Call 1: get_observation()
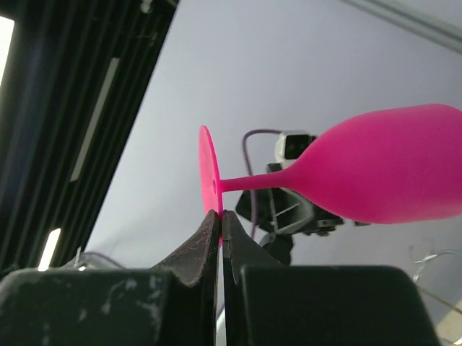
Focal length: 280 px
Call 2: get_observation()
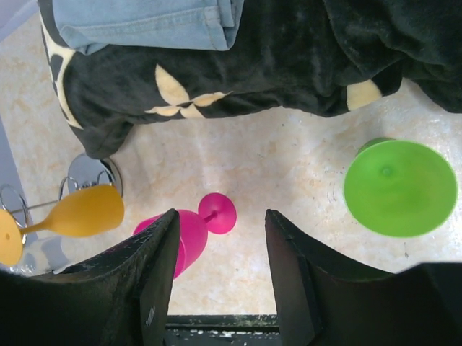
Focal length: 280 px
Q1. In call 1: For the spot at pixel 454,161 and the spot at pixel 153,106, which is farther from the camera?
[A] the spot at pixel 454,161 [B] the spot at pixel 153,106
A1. B

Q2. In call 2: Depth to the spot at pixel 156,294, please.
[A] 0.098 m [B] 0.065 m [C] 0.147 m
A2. A

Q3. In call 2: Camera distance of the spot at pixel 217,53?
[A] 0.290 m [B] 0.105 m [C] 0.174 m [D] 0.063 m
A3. A

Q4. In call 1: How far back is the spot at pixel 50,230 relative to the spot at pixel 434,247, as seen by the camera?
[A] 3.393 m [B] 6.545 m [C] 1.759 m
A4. C

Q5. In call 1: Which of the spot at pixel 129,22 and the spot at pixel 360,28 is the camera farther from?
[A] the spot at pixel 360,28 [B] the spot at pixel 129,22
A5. B

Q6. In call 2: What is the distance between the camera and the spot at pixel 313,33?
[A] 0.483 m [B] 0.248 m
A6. B

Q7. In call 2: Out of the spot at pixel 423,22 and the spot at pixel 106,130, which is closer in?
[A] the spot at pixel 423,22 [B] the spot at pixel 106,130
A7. A

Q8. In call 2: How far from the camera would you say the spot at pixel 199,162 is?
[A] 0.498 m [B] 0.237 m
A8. A

